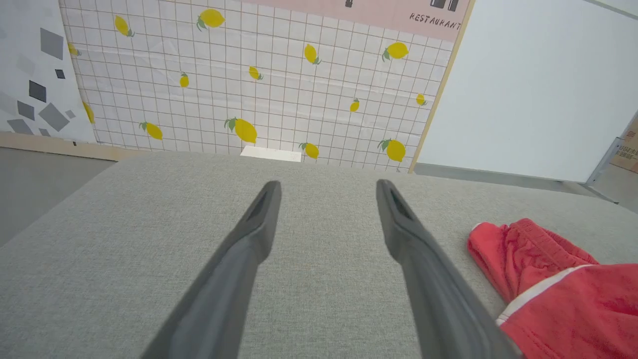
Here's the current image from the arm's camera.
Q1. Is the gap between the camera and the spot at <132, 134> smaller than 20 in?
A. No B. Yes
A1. A

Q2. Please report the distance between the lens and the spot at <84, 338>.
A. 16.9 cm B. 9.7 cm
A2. A

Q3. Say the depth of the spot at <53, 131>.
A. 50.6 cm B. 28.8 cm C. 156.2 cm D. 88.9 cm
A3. D

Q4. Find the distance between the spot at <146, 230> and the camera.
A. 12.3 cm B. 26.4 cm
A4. B

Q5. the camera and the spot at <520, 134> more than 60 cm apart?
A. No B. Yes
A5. B

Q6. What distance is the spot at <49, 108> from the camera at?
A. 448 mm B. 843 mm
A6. B

